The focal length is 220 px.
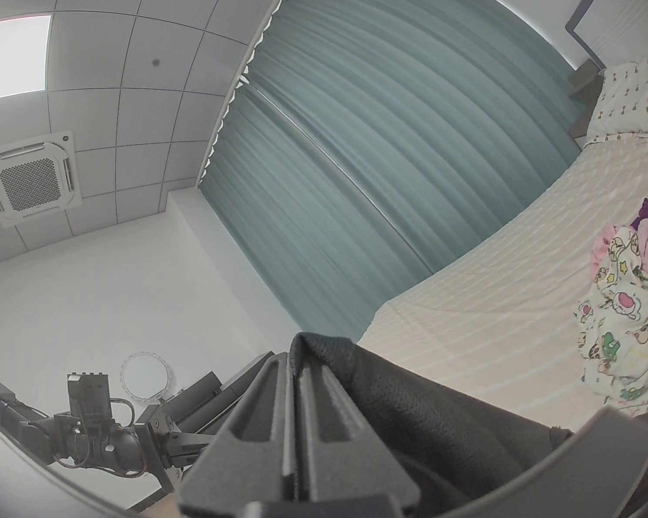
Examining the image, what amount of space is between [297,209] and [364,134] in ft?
3.033

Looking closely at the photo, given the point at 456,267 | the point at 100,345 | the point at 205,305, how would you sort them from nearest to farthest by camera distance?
the point at 456,267 < the point at 100,345 < the point at 205,305

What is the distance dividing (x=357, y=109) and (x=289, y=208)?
108.8 cm

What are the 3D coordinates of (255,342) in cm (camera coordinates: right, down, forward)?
(-75.4, 96.4, 242.4)

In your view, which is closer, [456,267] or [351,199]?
[456,267]

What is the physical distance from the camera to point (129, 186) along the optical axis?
6.163 ft

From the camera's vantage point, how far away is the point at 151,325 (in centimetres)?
189.6

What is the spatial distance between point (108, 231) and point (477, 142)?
3728mm

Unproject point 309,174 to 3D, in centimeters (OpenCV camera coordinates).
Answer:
(-11.4, -74.0, 188.8)

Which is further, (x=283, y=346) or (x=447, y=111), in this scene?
(x=283, y=346)

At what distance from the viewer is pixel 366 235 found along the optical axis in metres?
1.846

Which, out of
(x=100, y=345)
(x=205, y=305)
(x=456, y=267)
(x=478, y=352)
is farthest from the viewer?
(x=205, y=305)

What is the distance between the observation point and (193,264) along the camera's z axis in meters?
2.520

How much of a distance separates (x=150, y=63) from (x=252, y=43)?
3.301ft

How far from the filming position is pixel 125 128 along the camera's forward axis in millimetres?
1337

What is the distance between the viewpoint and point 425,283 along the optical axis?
1.312 m

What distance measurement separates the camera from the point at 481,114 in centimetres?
111.4

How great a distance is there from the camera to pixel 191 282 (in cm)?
240.3

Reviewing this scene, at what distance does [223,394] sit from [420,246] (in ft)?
6.774

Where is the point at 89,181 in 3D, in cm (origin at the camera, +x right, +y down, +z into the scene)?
(-228.8, -72.7, 139.9)

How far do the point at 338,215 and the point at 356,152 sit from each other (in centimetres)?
54.1

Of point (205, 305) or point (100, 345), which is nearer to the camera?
point (100, 345)

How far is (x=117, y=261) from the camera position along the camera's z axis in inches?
76.07
